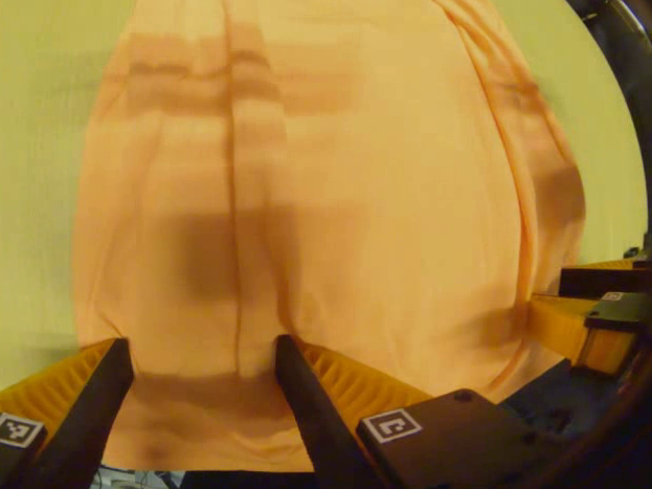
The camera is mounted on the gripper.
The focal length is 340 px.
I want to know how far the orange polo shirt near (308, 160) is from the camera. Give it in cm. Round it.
roughly 14 centimetres
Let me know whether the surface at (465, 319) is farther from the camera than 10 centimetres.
yes
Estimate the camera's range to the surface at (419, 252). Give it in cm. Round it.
roughly 17 centimetres
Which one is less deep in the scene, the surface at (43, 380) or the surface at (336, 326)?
the surface at (43, 380)
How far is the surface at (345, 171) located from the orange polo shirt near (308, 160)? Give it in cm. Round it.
roughly 2 centimetres
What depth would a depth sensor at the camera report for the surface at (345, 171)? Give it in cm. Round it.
roughly 15 centimetres
